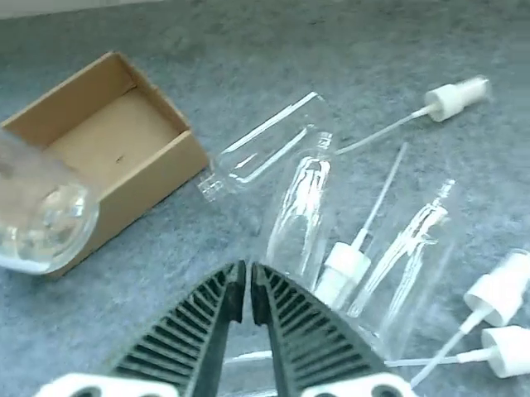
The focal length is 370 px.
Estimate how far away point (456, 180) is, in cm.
25.2
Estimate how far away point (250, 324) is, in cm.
23.6
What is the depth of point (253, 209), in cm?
27.7
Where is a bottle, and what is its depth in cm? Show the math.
Location: (295, 231)
Edges: (275, 197), (331, 213)
Apparent size = √((331 - 275)² + (213 - 197)²) = 58 px
True size ≈ 4.3 cm
Depth = focal length × true size / apparent size = 370 × 4.3 / 58 = 27.4 cm
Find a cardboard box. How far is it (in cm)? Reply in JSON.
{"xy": [105, 120], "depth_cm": 36.2}
